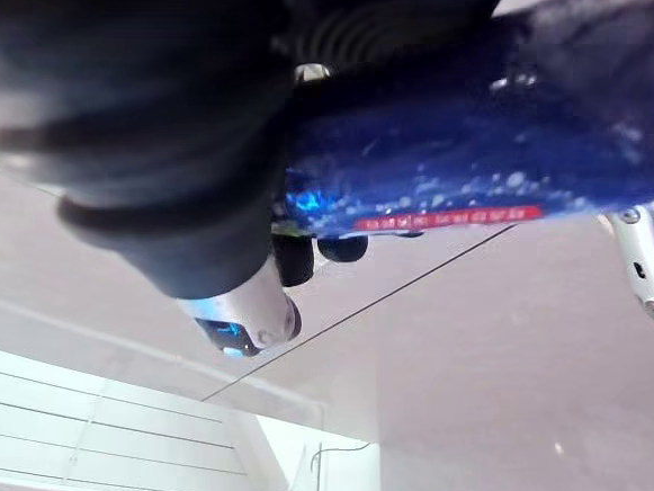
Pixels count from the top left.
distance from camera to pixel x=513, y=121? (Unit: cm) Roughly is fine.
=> 8
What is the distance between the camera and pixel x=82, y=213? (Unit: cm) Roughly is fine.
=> 7
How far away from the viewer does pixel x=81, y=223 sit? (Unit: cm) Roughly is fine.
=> 7
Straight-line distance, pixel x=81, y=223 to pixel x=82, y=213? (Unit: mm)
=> 2
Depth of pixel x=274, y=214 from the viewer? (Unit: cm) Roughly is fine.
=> 10
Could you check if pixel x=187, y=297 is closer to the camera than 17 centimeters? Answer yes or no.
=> yes
